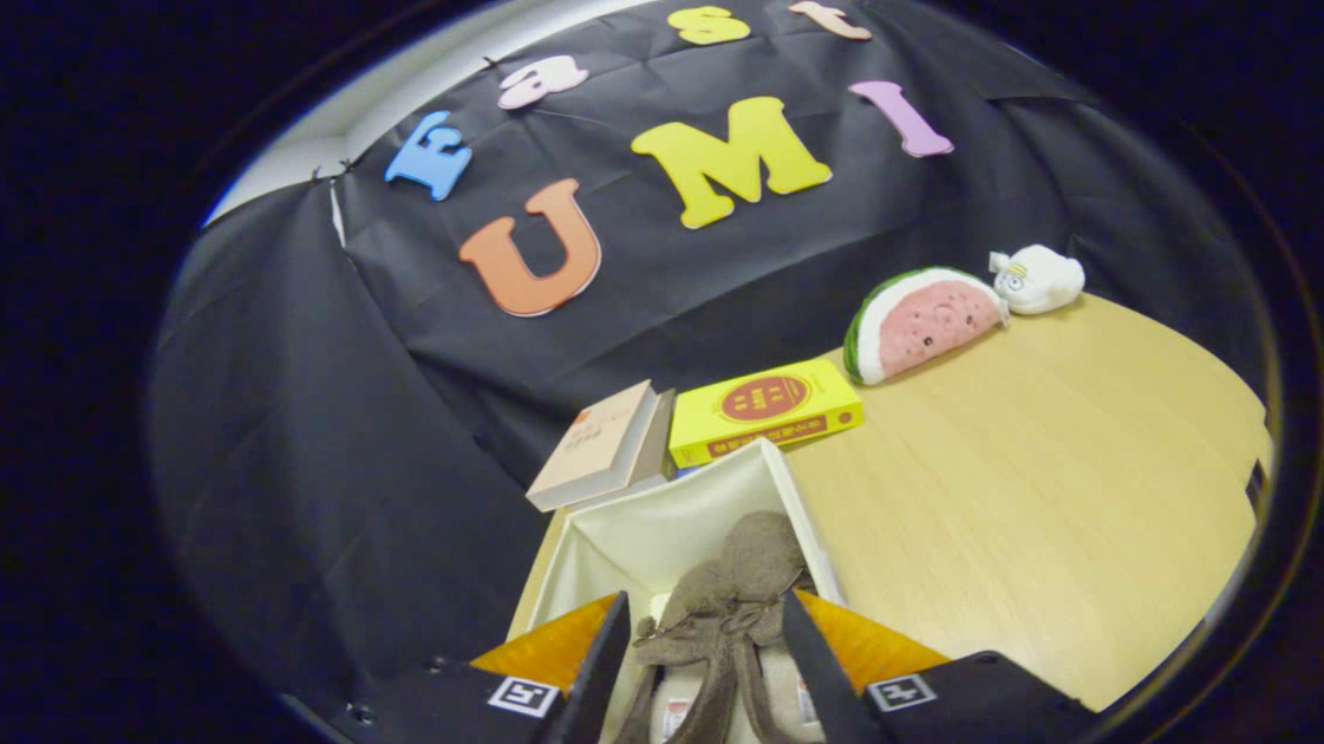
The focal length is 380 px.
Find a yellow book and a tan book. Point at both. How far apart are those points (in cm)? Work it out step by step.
Yellow book: at (791, 403), depth ≈ 53.6 cm
Tan book: at (592, 459), depth ≈ 52.8 cm
Difference across the image ≈ 30.1 cm
Depth difference = 53.6 − 52.8 = 0.8 cm
Total distance = √(difference across the image² + depth difference²) = √(30.1² + 0.8²) = 30.1 cm
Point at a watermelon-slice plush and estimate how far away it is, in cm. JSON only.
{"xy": [933, 306], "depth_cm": 48.7}
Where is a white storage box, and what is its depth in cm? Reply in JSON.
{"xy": [650, 533], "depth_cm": 31.3}
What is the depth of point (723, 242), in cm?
71.8
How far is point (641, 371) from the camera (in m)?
0.861
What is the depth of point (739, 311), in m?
0.796
